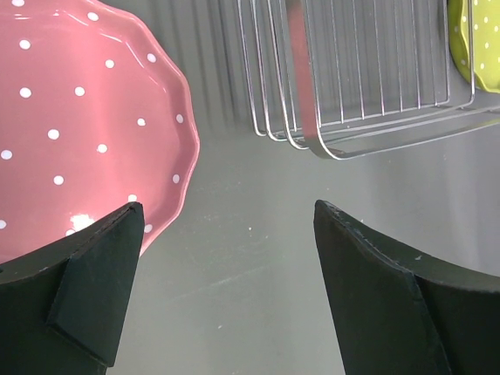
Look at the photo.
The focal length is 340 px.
the dish rack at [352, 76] distance (gripper tips) ... 27.6 cm
lateral move to align with the pink plate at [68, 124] ... left by 11.1 cm
the pink plate forward separation from the gripper tips along the gripper's pointing direction ... 9.2 cm
